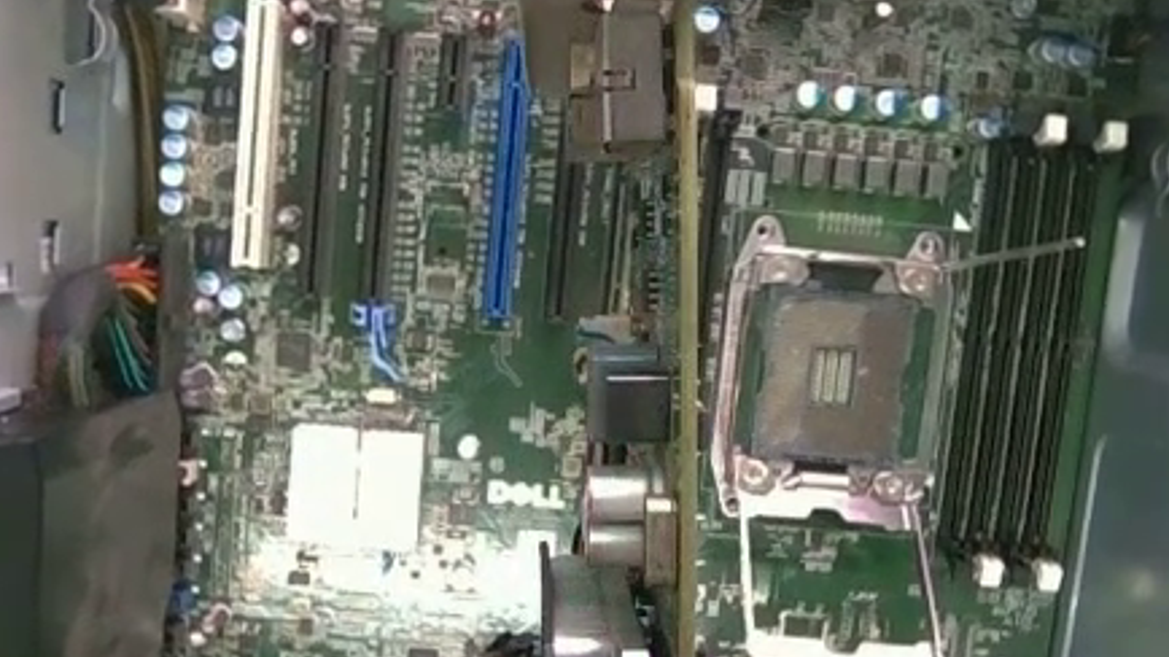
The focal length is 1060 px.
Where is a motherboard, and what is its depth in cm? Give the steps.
Pixel: (418, 265)
Endpoints: (195, 306), (1089, 346)
Span in pixels = sqrt((1089 - 195)**2 + (346 - 306)**2) = 895 px
Actual span ~ 30.1 cm
Distance = focal length * actual span / span in pixels = 1060 * 30.1 / 895 = 35.6 cm
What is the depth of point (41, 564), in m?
0.25
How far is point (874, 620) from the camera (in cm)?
37.1
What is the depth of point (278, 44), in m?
0.34
